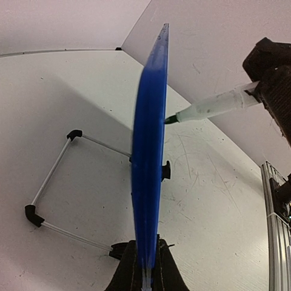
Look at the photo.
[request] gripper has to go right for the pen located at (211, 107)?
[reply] yes
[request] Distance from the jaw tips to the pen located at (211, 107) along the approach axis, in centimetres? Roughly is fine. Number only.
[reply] 2
